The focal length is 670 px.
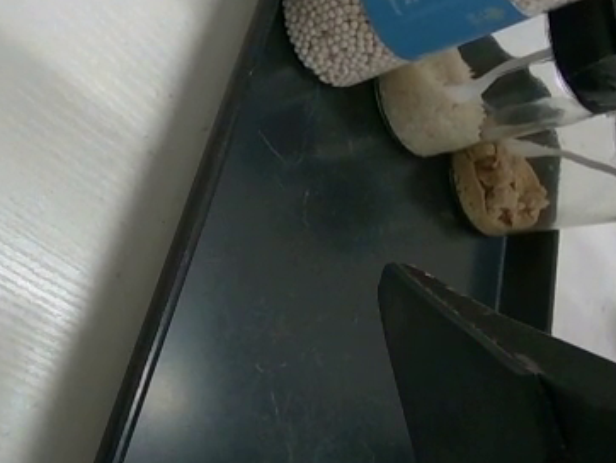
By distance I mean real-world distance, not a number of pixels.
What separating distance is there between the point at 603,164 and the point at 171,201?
0.664 ft

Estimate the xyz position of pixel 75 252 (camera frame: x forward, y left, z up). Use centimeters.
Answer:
(19.8, 7.2, -0.7)

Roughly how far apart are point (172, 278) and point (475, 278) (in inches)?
8.65

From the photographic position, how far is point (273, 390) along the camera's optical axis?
25.2 cm

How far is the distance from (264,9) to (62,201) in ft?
0.352

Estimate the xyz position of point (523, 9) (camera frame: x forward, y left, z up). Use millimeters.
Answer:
(241, -74, 78)

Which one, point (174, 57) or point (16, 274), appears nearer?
point (16, 274)

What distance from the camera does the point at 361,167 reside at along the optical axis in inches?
12.33

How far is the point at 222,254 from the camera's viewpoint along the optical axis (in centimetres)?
24.2

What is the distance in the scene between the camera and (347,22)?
26.7 centimetres

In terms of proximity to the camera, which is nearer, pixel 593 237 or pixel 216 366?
pixel 216 366

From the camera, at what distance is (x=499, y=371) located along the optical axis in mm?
91

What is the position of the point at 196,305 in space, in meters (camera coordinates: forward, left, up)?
(0.229, 0.039, -0.026)

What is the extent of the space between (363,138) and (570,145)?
95mm

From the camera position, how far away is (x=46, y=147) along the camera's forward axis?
195 mm

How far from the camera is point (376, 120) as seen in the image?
0.328 metres

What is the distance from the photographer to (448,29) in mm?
255

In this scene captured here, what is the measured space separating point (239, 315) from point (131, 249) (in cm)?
5.1

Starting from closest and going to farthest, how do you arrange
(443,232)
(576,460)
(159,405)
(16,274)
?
(576,460), (16,274), (159,405), (443,232)

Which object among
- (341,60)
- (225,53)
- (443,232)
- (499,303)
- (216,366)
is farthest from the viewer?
(499,303)

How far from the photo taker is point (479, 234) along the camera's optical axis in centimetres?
38.7

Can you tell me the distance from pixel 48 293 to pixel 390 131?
19.6 centimetres

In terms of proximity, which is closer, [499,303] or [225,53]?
[225,53]
